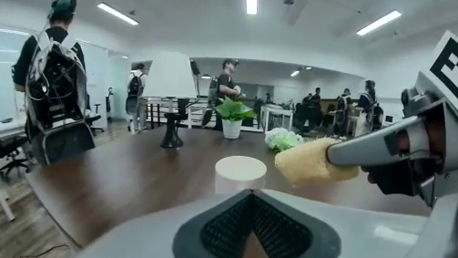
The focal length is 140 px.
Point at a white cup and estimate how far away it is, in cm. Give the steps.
Position in the image: (236, 172)
Edges: (216, 175), (265, 175)
Span in pixels = 265 − 216 = 49 px
True span ≈ 7.0 cm
Distance from the camera = focal length × true span / span in pixels = 140 × 7.0 / 49 = 20.0 cm
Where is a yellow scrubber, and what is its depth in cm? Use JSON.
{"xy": [303, 164], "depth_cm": 16.2}
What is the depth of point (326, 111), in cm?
384.8
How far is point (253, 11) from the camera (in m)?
2.340
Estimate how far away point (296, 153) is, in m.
0.172
